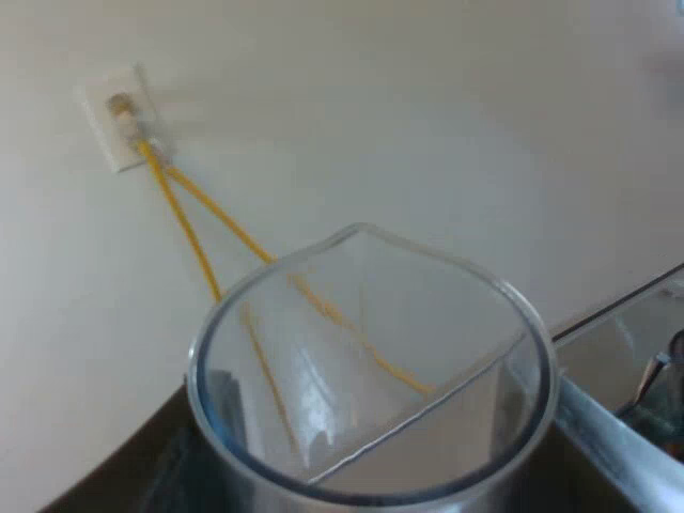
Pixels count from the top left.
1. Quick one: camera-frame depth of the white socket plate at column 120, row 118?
87.5 cm
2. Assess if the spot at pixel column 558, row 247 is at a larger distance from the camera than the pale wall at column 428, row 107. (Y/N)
Y
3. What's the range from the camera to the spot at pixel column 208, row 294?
99.4 cm
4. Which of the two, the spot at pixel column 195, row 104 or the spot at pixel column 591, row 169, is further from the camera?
the spot at pixel column 591, row 169
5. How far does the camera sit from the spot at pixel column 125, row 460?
8.4 cm
